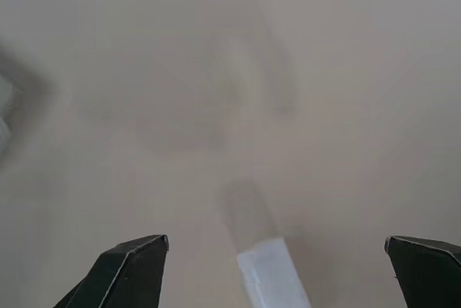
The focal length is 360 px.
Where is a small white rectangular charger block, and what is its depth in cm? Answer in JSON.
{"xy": [274, 288], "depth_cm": 15.9}
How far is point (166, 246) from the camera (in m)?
0.104
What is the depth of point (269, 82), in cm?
19.7
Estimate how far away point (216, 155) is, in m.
0.194
